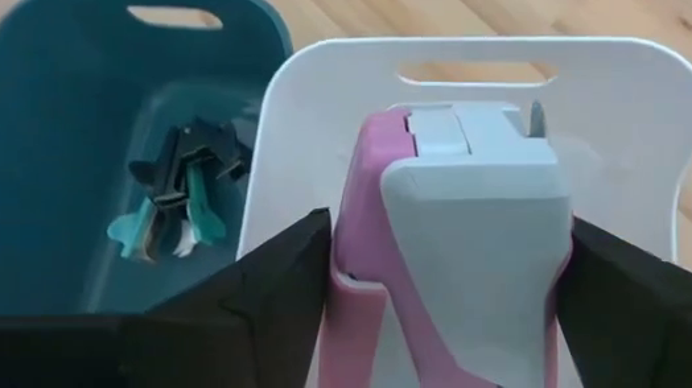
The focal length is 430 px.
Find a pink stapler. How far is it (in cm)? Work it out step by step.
Pixel: (450, 247)
Edge pixels: (334, 244), (571, 244)
Span in pixels = 571 - 334 = 237 px
Actual span ≈ 4.6 cm
Distance = focal length * actual span / span in pixels = 430 * 4.6 / 237 = 8.3 cm
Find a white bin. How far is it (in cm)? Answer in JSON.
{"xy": [625, 99], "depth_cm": 12.4}
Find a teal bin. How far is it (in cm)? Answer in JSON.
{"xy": [97, 78], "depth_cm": 21.7}
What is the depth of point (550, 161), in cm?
7.5
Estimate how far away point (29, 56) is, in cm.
19.1
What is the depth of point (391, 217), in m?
0.08
